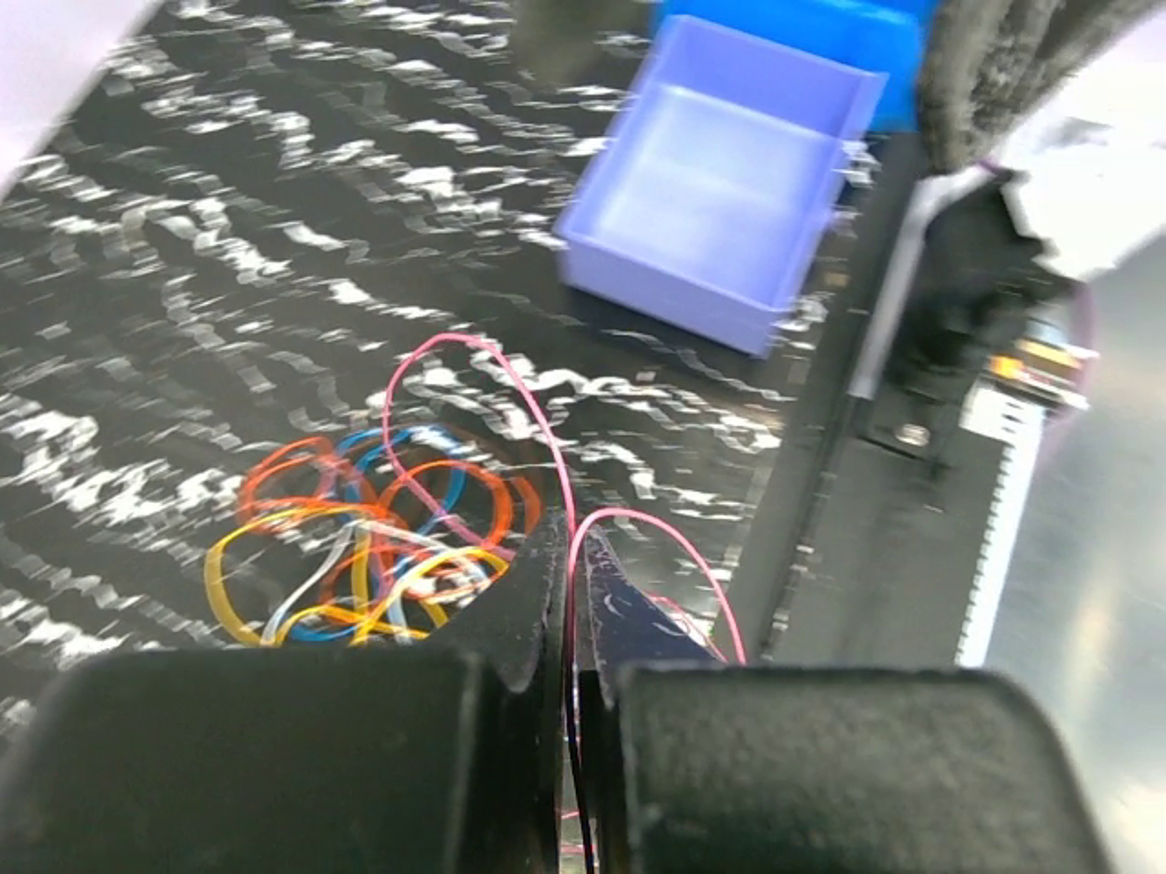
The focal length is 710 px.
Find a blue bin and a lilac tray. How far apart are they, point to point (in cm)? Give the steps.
Blue bin: pixel (868, 35), depth: about 51.6 cm
Lilac tray: pixel (698, 217), depth: about 58.2 cm
Offset in the image plane: about 16.2 cm
Depth offset = 58.2 - 51.6 = 6.6 cm
Distance = sqrt(offset in the image plane^2 + depth offset^2) = sqrt(16.2^2 + 6.6^2) = 17.5 cm
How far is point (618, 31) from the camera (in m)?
0.66
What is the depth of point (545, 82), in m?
0.64
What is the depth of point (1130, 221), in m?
0.36
